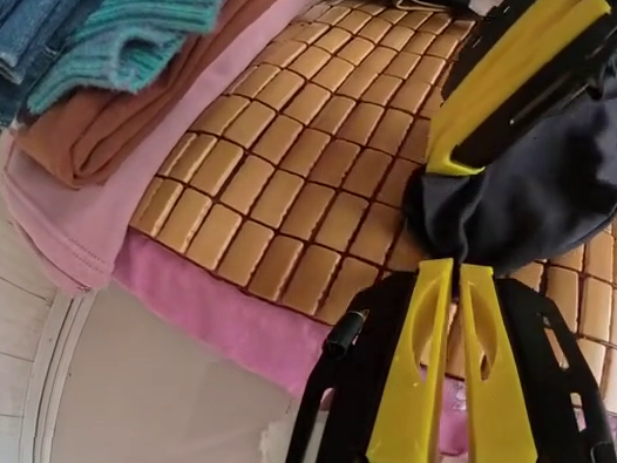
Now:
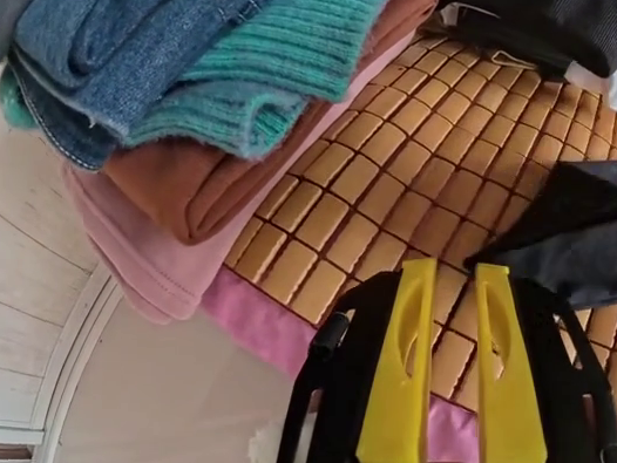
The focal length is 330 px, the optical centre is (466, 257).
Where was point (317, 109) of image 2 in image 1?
[199, 51]
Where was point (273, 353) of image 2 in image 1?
[186, 319]
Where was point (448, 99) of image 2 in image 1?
[351, 43]
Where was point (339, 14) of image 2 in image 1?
out of view
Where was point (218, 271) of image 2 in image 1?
[126, 233]
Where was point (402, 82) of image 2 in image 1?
[304, 34]
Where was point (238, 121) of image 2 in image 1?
[108, 53]
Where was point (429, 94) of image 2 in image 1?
[331, 41]
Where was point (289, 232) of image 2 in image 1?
[185, 183]
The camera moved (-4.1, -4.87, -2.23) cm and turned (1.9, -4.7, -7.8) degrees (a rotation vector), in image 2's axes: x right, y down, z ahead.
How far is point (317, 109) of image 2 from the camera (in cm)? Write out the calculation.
Match in image 1: (199, 51)
Lens distortion: too large to triangulate
Depth by eye ≈ 17.5 cm
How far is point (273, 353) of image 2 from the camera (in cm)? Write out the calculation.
Match in image 1: (186, 319)
Lens distortion: too large to triangulate
Depth by eye ≈ 20.6 cm
